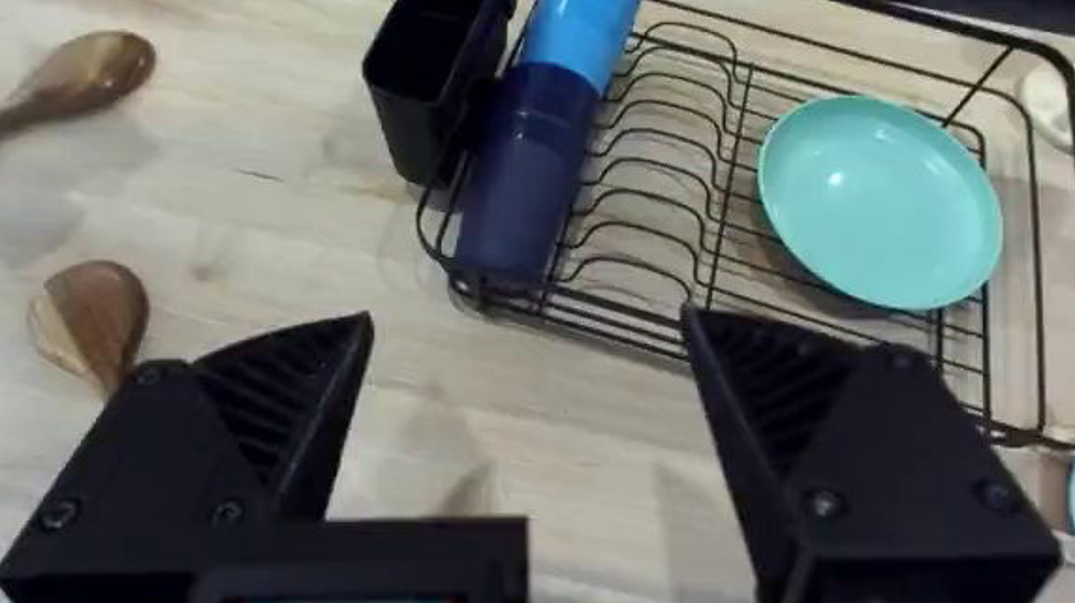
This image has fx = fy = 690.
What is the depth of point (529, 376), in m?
0.46
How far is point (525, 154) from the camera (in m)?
0.42
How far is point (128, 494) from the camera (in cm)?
11.6
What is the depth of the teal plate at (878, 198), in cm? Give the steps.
Physical size ~ 17.7 cm
Opposite edges: (763, 144), (997, 261)
Size in pixels = sqrt((997 - 763)**2 + (261 - 144)**2) = 262 px
Depth = focal length * physical size / size in pixels = 690 * 17.7 / 262 = 46.6 cm
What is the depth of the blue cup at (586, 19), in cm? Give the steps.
Physical size ~ 6.9 cm
Opposite edges: (537, 0), (626, 35)
Size in pixels = sqrt((626 - 537)**2 + (35 - 0)**2) = 96 px
Depth = focal length * physical size / size in pixels = 690 * 6.9 / 96 = 49.6 cm
